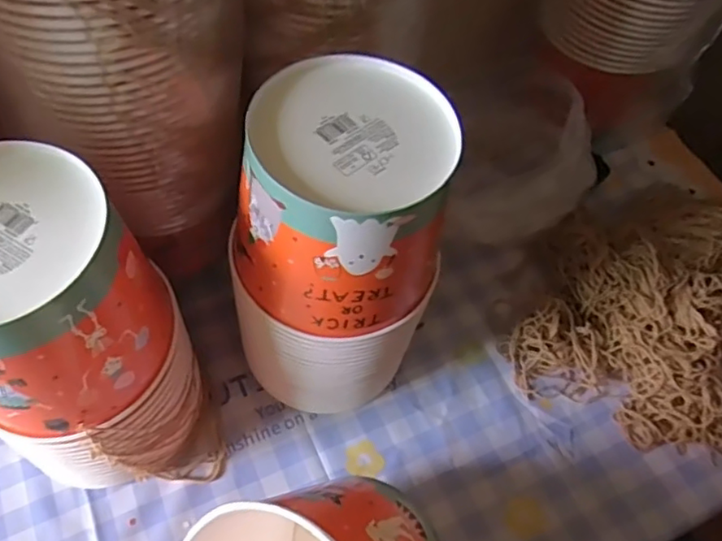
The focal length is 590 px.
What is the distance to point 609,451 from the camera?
59.4cm

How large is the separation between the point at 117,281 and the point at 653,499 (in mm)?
521

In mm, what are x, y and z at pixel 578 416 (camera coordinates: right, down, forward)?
(215, 145, 607)

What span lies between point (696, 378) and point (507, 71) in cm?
39.0

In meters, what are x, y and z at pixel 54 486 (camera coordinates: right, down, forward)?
(-0.275, 0.194, 0.515)

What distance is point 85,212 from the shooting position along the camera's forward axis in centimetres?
33.3

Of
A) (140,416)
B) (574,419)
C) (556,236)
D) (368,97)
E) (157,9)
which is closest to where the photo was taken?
(157,9)

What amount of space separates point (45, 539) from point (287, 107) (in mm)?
420

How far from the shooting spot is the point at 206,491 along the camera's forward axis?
0.527 metres

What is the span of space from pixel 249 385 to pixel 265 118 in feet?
1.008

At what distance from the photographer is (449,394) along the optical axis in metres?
0.605

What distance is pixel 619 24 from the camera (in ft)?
2.048

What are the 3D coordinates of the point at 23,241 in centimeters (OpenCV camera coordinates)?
(-19.5, -1.7, 33.0)

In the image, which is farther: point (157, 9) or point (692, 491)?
point (692, 491)

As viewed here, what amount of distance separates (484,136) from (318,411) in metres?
0.391

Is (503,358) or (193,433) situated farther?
(503,358)

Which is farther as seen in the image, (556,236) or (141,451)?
(556,236)

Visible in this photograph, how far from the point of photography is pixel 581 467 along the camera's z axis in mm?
581

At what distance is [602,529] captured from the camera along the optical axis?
1.825 feet

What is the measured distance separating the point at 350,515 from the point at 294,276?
0.523 feet

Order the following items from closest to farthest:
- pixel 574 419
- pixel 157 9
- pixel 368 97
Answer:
pixel 157 9 < pixel 368 97 < pixel 574 419

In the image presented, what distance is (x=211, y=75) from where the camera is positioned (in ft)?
1.308

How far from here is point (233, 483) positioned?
53.3 centimetres
